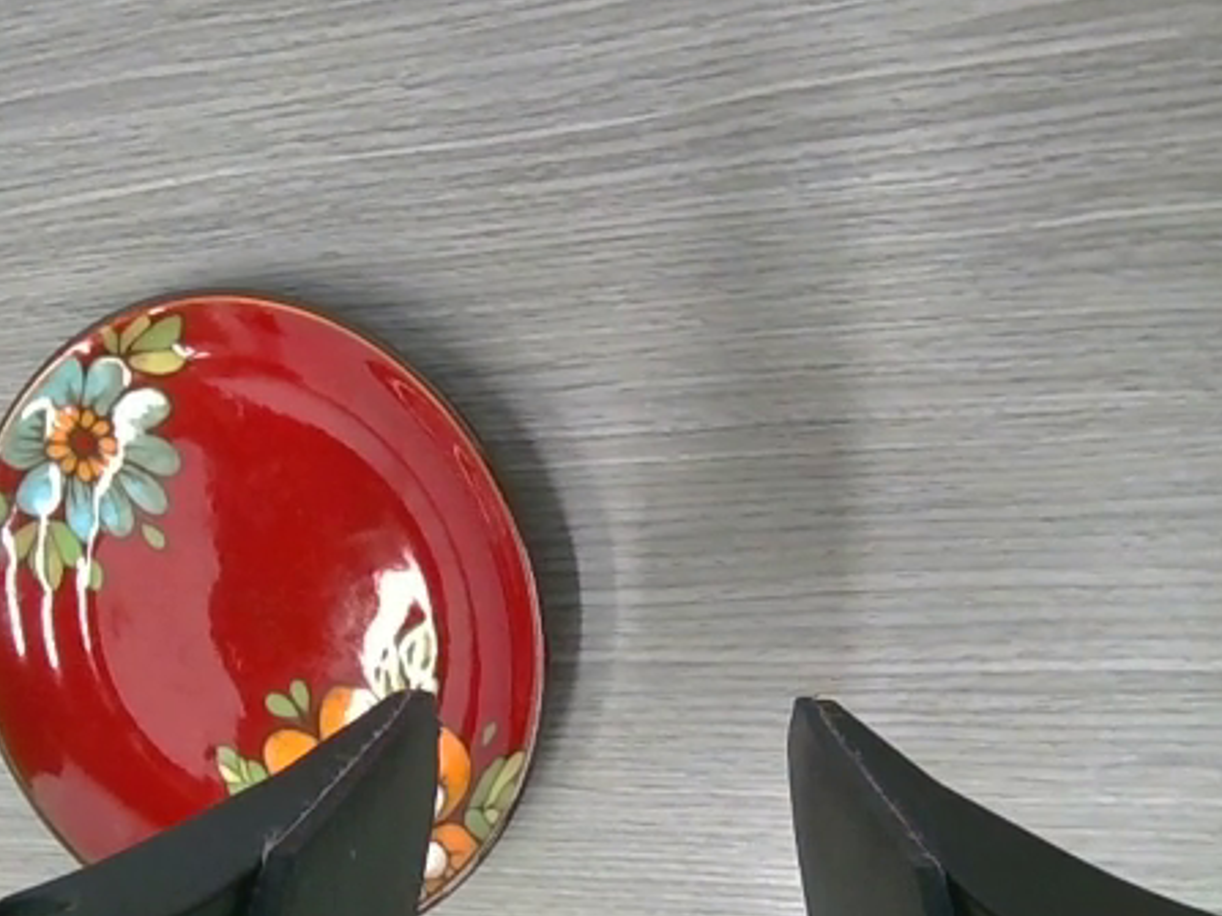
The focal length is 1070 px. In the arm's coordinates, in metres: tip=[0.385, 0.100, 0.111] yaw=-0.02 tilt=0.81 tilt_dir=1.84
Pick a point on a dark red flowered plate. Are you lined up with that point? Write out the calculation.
Dark red flowered plate: at (228, 578)
Where the gripper would land if it went straight down: (731, 627)
Gap right in the picture: about -0.123 m
Gap up in the picture: about 0.008 m
Picture right, in the arm's axes = (cos(yaw), sin(yaw)) = (cos(-0.02), sin(-0.02)) = (1.000, -0.020)
Picture up, in the arm's axes = (-sin(yaw), cos(yaw)) = (0.020, 1.000)
Move = gap right * picture right + gap up * picture up = -0.123 * (1.000, -0.020) + 0.008 * (0.020, 1.000) = (-0.123, 0.010) m
New position = tip + move = (0.385, 0.100) + (-0.123, 0.010) = (0.262, 0.110) m
Length of the move = sqrt((-0.123)^2 + 0.010^2) = 0.123 m
Lined up (within 0.02 m)? 0.123 >= 0.02, so no
